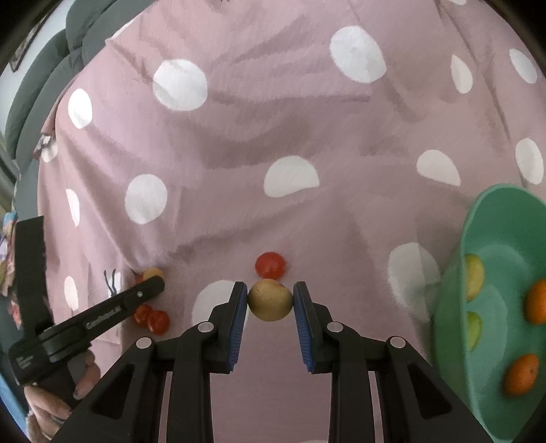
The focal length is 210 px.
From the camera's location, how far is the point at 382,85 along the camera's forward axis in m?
0.18

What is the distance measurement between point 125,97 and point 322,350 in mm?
315

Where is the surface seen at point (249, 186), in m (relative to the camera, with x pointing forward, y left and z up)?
(0.260, 0.028, 0.059)

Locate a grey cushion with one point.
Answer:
(51, 68)

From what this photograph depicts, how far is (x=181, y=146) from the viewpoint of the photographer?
0.751ft

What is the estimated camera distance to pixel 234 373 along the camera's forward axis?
0.522ft

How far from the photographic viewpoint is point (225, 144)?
232mm

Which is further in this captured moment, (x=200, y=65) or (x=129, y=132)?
(x=129, y=132)

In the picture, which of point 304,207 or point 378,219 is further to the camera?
point 304,207

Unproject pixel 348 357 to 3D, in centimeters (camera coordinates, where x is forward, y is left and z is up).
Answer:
(6.1, -2.6, -4.3)

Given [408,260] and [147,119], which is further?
[147,119]

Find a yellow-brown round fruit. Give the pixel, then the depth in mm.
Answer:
(270, 301), 109 mm

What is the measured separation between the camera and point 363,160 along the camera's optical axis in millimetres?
237

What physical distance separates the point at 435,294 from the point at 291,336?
0.424 feet

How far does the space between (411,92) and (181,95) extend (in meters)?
0.28

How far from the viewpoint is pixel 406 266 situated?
141 millimetres

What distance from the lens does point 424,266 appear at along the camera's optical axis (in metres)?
0.14

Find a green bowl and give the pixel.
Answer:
(454, 307)

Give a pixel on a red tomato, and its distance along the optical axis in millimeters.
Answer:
(270, 265), 191 millimeters

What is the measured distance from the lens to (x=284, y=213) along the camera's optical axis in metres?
0.22

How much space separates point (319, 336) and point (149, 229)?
0.25m
